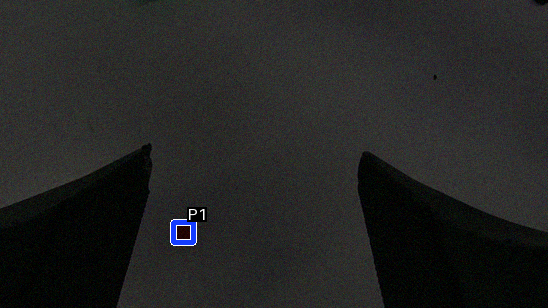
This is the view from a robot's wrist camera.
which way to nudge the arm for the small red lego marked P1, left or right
left
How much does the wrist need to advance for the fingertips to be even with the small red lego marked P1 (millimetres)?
38
